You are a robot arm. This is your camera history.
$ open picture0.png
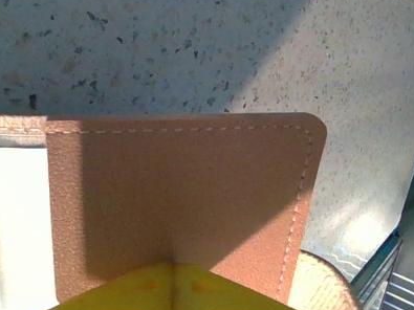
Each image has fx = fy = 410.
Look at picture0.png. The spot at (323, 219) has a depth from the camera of 30.6cm.
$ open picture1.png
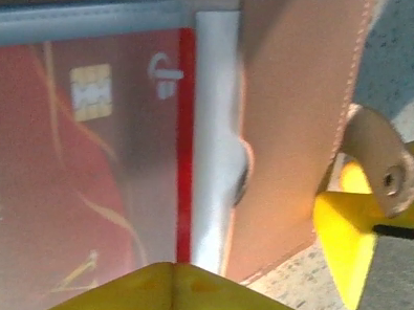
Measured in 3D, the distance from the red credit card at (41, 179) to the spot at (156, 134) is 3.0cm.
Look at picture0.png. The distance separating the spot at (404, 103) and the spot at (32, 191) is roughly 39.6cm.
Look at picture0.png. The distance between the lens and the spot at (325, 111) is 24.5cm.
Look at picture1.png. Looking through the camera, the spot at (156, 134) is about 9.9cm away.
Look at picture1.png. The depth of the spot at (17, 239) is 8.3cm.
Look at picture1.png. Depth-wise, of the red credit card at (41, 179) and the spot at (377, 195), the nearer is the red credit card at (41, 179).
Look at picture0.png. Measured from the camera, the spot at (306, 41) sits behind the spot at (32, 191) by 11.8cm.
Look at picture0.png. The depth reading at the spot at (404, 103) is 40.3cm.
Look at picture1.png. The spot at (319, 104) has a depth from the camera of 14.1cm.
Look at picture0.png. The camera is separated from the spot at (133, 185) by 8.1cm.
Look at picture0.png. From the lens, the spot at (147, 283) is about 7.9cm away.
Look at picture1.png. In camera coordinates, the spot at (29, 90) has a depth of 7.4cm.
